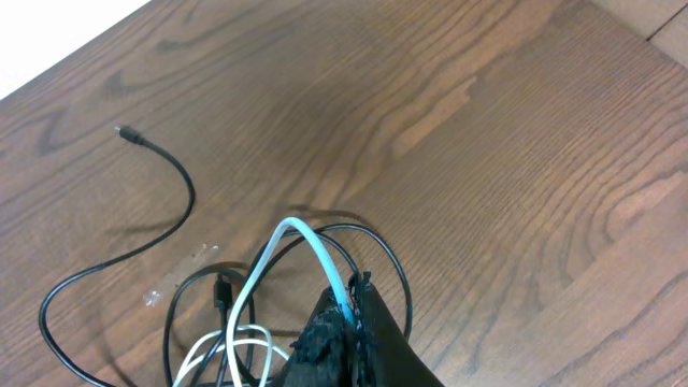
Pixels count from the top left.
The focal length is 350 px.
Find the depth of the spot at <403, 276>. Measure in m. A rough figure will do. 0.31
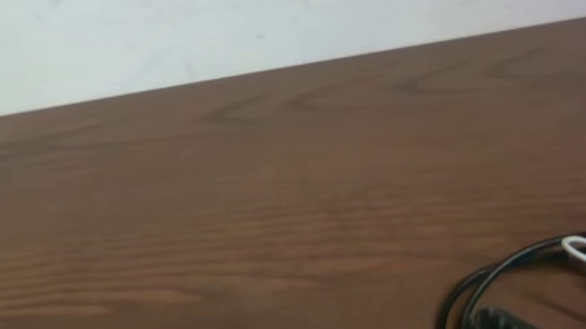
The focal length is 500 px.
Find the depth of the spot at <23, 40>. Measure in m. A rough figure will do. 0.54
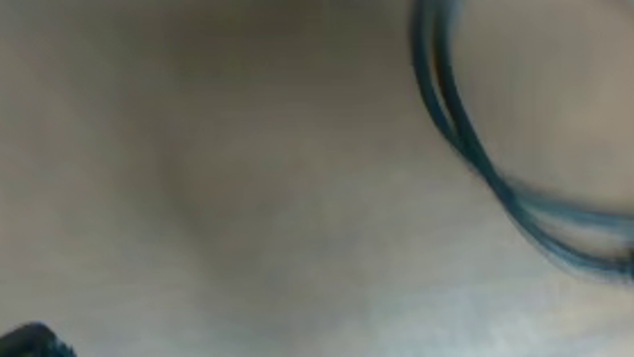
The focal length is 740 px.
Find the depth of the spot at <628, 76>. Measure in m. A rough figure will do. 0.27
